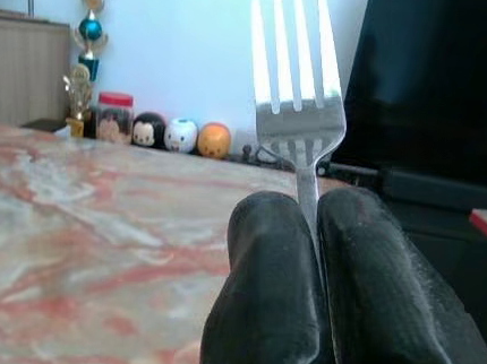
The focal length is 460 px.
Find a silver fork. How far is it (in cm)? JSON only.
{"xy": [300, 135], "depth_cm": 12.0}
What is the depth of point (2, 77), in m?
1.071
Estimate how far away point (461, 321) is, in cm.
6.2
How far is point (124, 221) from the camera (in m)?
0.514
